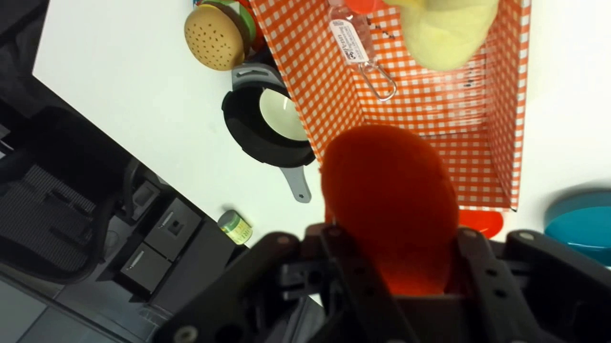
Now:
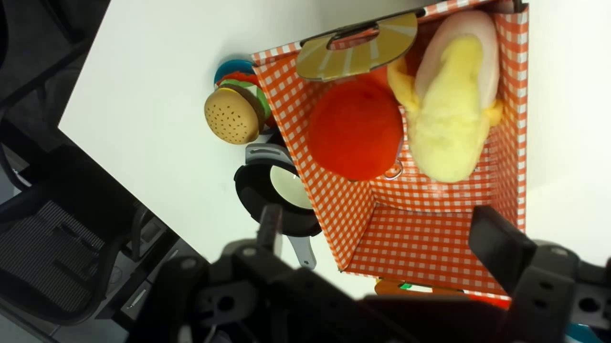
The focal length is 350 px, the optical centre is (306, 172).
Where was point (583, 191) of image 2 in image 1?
[580, 100]
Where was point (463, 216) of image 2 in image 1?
[458, 136]
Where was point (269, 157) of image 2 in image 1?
[257, 79]
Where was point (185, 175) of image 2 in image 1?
[172, 117]
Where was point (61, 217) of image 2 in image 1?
[50, 181]
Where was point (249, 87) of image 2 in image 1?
[231, 4]
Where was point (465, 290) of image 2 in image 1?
[460, 205]
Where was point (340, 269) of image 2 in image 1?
hidden
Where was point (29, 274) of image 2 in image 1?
[24, 238]
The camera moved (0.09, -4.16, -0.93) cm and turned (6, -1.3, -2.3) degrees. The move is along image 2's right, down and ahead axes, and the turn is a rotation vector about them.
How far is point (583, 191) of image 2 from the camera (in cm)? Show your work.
Match in image 1: (580, 100)
Lens distortion: small
Without the rotation = (580, 100) rotated by (-6, 1.3, 2.3) degrees = (591, 148)
Disparity in y = 148 - 191 = -43 px
Pixels from centre = 148 - 172 = -24 px
Depth = (focal length * move down - pixels from centre * move ahead) / disparity = (350 * (-4.16) - (-24) * (-0.93)) / (-43) = (-1456 - 22.32) / (-43) = -1478.32 / (-43) = 34.4 cm
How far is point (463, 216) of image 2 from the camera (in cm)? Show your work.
Match in image 1: (458, 136)
Lens distortion: small
Without the rotation = (458, 136) rotated by (-6, 1.3, 2.3) degrees = (467, 179)
Disparity in y = 179 - 216 = -37 px
Pixels from centre = 179 - 172 = 7 px
Depth = (focal length * move down - pixels from centre * move ahead) / disparity = (350 * (-4.16) - 7 * (-0.93)) / (-37) = (-1456 - (-6.51)) / (-37) = -1449.49 / (-37) = 39.2 cm
